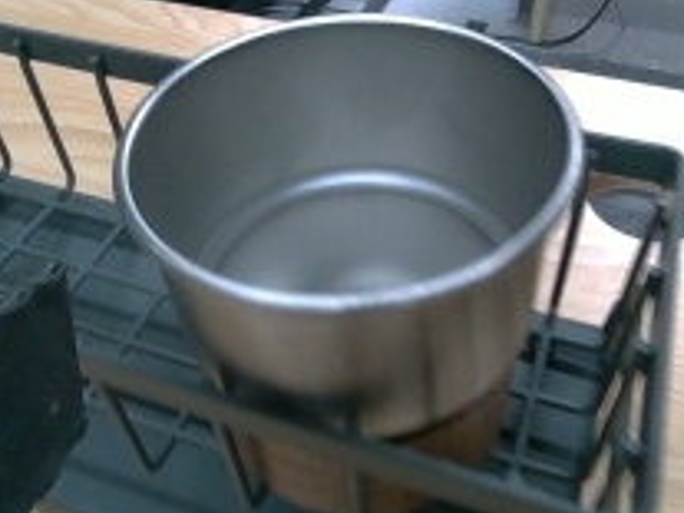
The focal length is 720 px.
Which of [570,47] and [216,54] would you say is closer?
[216,54]

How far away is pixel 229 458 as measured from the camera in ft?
0.49

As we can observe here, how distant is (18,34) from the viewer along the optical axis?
0.683 feet

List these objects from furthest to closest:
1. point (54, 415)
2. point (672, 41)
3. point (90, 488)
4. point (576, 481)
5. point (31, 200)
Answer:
point (672, 41)
point (31, 200)
point (90, 488)
point (576, 481)
point (54, 415)

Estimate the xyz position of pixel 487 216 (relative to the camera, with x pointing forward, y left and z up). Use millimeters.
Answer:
(157, -32, 9)

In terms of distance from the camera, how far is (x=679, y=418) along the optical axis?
22.5 centimetres

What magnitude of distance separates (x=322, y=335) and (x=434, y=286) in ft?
0.06

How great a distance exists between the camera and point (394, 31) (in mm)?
149

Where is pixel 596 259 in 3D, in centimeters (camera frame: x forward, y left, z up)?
(27.3, -9.8, -0.1)

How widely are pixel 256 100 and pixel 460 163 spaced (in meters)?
0.05

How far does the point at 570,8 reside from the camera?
66.80 inches

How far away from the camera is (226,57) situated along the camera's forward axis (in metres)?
0.15

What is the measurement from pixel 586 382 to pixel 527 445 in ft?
0.11

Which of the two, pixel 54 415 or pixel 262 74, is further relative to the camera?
pixel 262 74

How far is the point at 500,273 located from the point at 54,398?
5.9cm

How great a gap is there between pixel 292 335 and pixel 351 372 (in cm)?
1.2

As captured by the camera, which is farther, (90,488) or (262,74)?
(90,488)

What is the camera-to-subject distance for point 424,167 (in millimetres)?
164

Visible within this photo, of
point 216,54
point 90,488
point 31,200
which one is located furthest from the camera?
point 31,200

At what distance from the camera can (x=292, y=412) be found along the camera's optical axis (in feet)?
0.39

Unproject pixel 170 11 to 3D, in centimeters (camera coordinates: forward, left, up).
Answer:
(42.1, 10.0, 14.3)

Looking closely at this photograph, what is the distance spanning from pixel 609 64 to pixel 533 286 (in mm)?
1594

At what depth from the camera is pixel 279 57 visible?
5.99 inches
